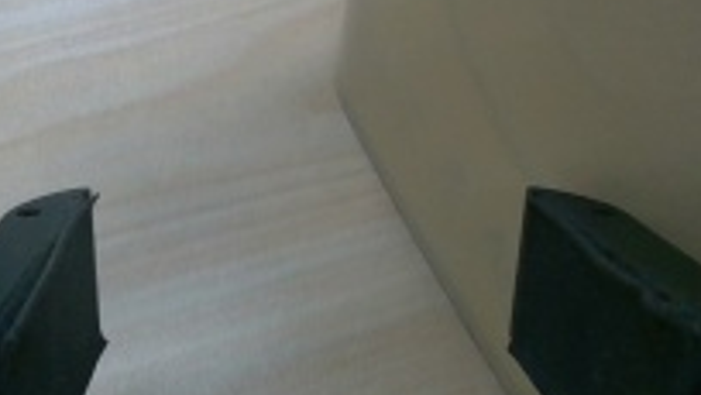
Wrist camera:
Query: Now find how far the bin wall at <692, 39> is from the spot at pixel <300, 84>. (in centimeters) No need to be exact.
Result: 10 cm
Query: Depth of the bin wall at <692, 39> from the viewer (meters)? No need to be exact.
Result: 0.08 m
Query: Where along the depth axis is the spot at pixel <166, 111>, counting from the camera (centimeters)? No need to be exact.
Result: 16 cm
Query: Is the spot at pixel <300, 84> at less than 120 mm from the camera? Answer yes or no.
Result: no
